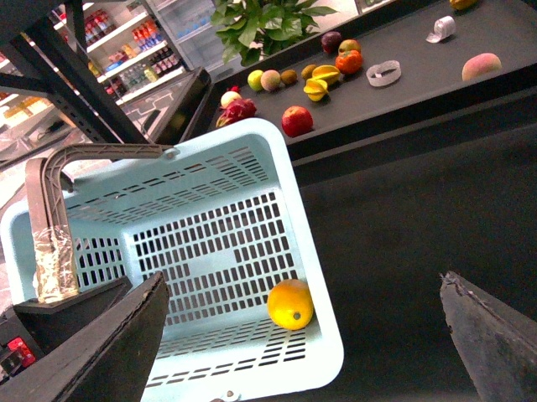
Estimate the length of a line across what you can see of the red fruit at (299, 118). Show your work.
Physical span ~ 8.8 cm
Endpoints: (282, 125), (311, 115)
Apparent span = sqrt((311 - 282)**2 + (125 - 115)**2) = 31 px
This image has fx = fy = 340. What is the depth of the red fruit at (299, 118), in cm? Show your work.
Distance from the camera = focal length * physical span / apparent span = 340 * 8.8 / 31 = 96.5 cm
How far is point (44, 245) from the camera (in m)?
0.245
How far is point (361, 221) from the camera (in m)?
0.681
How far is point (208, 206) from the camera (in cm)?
57.2
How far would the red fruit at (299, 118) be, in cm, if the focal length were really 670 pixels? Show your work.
Distance from the camera = focal length * physical span / apparent span = 670 * 8.8 / 31 = 190.2 cm
